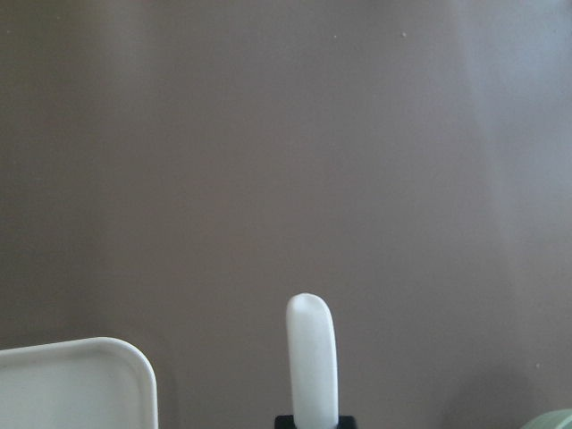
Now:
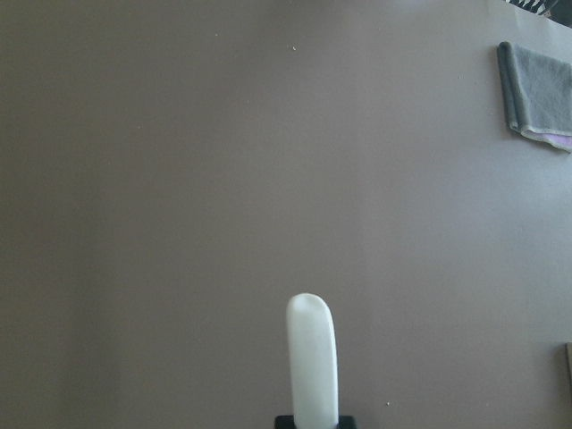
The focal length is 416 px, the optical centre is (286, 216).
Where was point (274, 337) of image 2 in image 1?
[436, 314]
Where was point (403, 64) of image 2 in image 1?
[502, 30]
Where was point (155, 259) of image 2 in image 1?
[328, 260]
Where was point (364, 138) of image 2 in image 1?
[479, 113]
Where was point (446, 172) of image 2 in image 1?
[557, 133]
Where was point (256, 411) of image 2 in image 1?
[434, 381]
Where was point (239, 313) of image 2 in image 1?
[403, 297]
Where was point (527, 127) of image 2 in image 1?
out of view
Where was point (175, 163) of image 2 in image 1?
[325, 169]
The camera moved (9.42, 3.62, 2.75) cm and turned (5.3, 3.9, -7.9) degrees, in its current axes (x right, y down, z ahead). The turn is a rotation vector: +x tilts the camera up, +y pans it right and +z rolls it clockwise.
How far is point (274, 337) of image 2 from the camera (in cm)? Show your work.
Match in image 1: (436, 314)
Lens distortion: small
With the camera's turn undone = (436, 314) rotated by (-5.3, -3.9, 7.9) degrees = (391, 371)
Disparity in x = 391 - 274 = 117 px
Pixels from centre = 391 - 286 = 105 px
Depth = (focal length × move right - pixels from centre × move ahead) / disparity = (416 × 9.42 - 105 × 2.75) / 117 = (3918.72 - 288.75) / 117 = 3629.97 / 117 = 31.0 cm
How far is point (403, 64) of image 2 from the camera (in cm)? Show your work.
Match in image 1: (502, 30)
Lens distortion: small
With the camera's turn undone = (502, 30) rotated by (-5.3, -3.9, 7.9) degrees = (480, 107)
Disparity in x = 480 - 403 = 77 px
Pixels from centre = 480 - 286 = 194 px
Depth = (focal length × move right - pixels from centre × move ahead) / disparity = (416 × 9.42 - 194 × 2.75) / 77 = (3918.72 - 533.5) / 77 = 3385.22 / 77 = 44.0 cm
